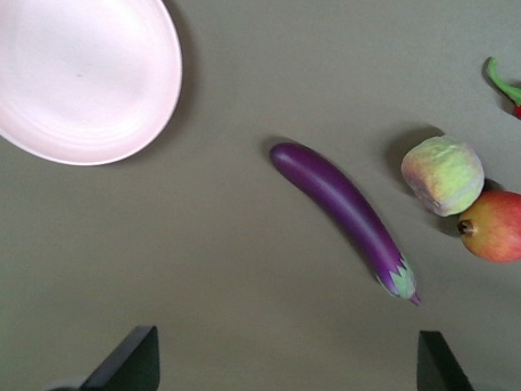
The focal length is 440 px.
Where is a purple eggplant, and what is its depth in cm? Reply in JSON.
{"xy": [311, 172], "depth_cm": 41.8}
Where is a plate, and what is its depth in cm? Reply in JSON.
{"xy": [66, 53], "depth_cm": 39.3}
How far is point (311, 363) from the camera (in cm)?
54.3
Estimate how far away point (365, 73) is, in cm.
42.3
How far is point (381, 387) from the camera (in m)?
0.56
